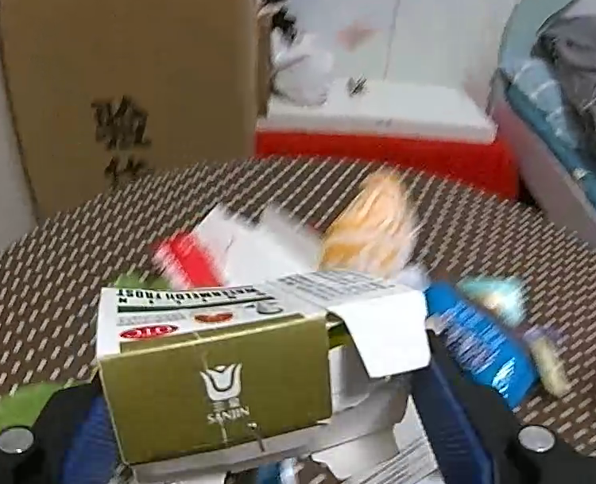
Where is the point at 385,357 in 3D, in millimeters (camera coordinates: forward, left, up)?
(97, -18, -24)

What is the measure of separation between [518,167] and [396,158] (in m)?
0.41

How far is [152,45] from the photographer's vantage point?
0.72 metres

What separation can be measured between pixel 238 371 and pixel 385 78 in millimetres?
1536

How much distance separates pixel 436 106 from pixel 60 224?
4.071 feet

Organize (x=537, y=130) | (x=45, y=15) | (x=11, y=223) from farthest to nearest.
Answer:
(x=537, y=130)
(x=11, y=223)
(x=45, y=15)

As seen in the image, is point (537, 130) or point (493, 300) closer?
point (493, 300)

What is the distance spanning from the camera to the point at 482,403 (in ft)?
0.28

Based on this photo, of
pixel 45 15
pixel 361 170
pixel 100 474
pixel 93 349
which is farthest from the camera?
pixel 45 15

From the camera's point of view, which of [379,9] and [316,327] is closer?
[316,327]

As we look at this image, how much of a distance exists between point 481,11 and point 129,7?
114.3 cm

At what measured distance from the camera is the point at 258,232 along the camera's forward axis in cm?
30.9

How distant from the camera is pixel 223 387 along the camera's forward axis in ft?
0.31

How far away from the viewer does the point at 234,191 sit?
1.326 feet

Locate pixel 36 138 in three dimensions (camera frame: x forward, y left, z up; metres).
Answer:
(0.812, 0.493, 0.191)

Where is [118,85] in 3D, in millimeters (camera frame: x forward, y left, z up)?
(758, 303, 264)

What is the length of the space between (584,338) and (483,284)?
9.2 centimetres

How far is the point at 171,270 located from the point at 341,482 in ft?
0.54

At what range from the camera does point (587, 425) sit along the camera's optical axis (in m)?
0.24

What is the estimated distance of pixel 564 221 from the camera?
1.10 metres

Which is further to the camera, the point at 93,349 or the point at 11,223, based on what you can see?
the point at 11,223

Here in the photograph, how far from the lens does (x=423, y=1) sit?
1332mm

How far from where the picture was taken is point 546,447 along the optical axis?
0.07 metres
